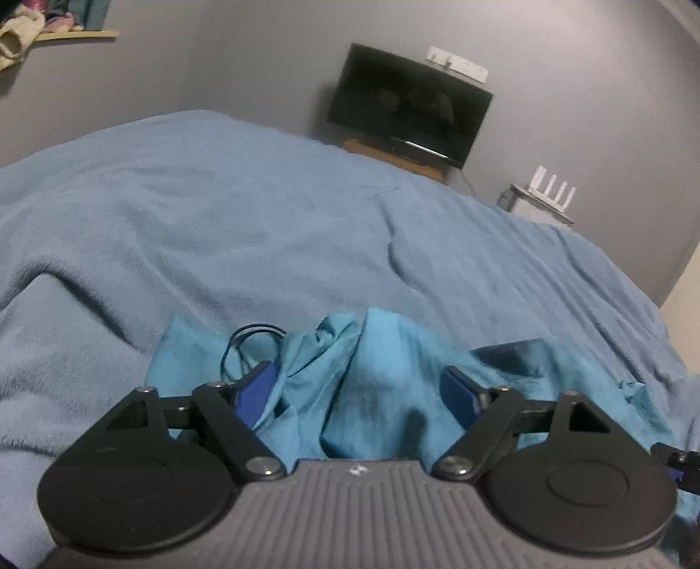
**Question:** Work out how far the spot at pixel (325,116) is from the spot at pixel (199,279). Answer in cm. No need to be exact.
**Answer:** 173

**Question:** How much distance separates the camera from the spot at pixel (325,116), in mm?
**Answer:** 1670

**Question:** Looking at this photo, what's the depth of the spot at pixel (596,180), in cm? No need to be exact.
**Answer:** 155

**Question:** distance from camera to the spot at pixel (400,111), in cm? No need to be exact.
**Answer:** 146

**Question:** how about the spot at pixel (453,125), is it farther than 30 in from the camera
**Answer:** Yes.

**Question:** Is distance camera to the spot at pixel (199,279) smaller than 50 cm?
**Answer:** Yes.

